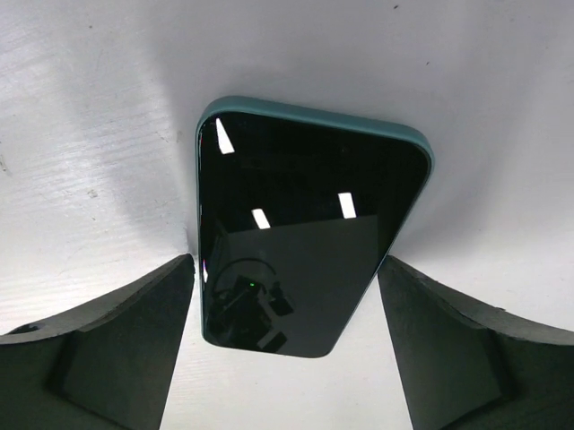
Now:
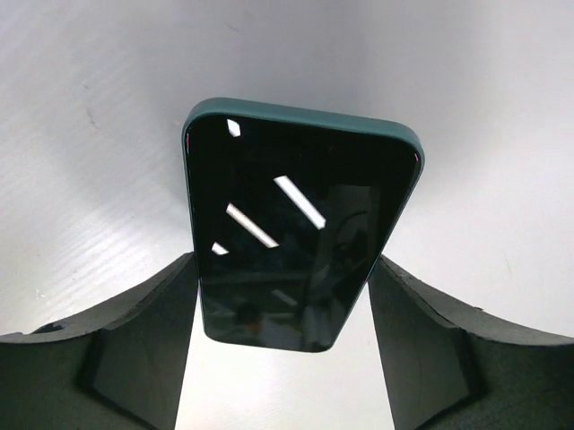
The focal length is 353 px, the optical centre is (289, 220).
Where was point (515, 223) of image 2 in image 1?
hidden
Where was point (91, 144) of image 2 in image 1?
[27, 185]
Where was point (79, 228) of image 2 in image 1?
[4, 239]
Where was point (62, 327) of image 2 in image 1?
on the gripper
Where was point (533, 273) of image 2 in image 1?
hidden
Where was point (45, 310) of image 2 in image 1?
out of view
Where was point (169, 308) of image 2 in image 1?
on the gripper
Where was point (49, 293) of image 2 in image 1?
out of view
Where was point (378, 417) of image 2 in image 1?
out of view
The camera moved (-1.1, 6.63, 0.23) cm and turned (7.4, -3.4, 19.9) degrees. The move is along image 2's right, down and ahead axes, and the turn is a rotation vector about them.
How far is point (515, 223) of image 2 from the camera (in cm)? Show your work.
In image 1: hidden, so can't triangulate
Depth by eye ≈ 17.8 cm
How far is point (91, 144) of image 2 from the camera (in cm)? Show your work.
In image 1: (27, 185)
Lens distortion: small
With the camera's turn undone = (27, 185) rotated by (-7.4, 3.4, -19.9) degrees = (66, 315)
Shift in y = 315 − 144 = 171 px
Pixels from centre = 315 − 220 = 95 px
Depth = (focal length × move down − pixels from centre × move ahead) ÷ shift = (353 × 6.63 − 95 × 0.23) ÷ 171 = (2340.39 − 21.85) ÷ 171 = 2318.54 ÷ 171 = 13.6 cm
